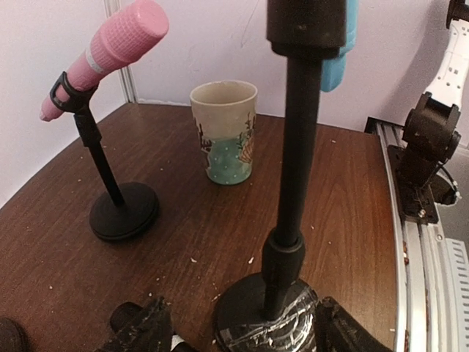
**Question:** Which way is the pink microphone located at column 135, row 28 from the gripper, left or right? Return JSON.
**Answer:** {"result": "left"}

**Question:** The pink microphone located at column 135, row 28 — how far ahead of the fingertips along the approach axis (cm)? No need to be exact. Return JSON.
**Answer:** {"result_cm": 10}

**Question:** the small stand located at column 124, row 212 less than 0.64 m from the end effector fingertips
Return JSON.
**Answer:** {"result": true}

